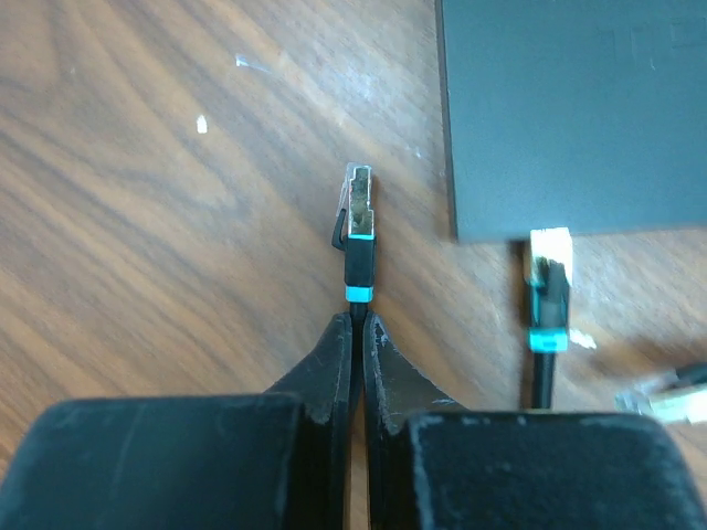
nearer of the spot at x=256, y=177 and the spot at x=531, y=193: the spot at x=531, y=193
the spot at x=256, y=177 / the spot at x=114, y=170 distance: 2.2 inches
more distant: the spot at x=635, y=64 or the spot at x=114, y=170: the spot at x=114, y=170
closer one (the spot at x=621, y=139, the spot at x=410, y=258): the spot at x=621, y=139
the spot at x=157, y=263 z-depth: 6.3 inches
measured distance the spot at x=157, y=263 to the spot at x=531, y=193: 5.1 inches
